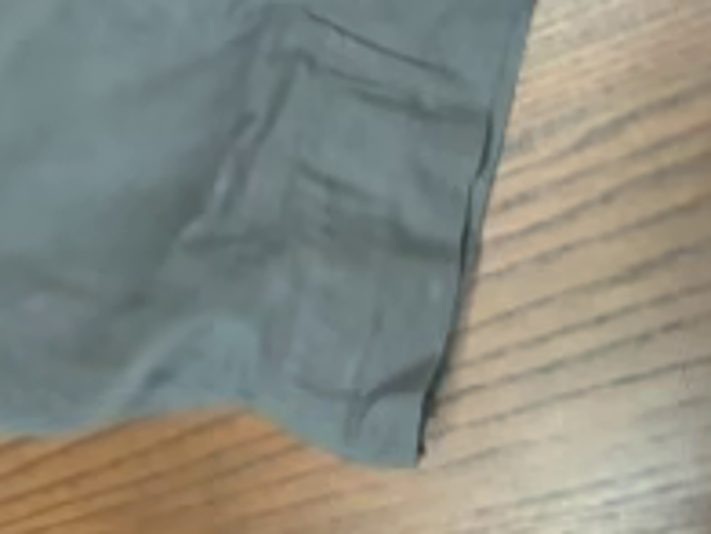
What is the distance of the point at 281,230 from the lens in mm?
351

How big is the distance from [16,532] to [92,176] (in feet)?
0.466

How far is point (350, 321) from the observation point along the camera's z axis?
1.166 feet

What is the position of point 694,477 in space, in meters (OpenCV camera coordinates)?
(0.092, 0.058, 0.342)

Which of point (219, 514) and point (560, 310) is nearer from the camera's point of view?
point (560, 310)

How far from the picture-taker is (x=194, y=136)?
349mm

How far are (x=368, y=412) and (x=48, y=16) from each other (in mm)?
155

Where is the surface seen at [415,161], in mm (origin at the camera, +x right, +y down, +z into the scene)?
(16, -30, 334)

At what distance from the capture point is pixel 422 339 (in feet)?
1.151

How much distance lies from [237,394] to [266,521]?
45mm

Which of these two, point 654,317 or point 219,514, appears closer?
point 654,317

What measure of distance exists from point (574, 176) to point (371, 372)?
0.278ft

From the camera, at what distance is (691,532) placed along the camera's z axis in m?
0.348

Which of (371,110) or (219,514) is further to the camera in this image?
(219,514)

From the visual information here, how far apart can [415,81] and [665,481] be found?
132mm

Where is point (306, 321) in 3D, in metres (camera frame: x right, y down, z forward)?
(-0.016, 0.016, 0.359)

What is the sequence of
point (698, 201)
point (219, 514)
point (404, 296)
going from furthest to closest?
point (219, 514) → point (404, 296) → point (698, 201)

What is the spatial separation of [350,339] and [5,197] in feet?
0.397

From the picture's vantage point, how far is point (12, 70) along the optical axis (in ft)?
1.173

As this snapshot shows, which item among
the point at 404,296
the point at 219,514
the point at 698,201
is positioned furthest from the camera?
the point at 219,514

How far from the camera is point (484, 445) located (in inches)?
14.04

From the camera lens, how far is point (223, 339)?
36.9 cm

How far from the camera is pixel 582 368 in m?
0.341
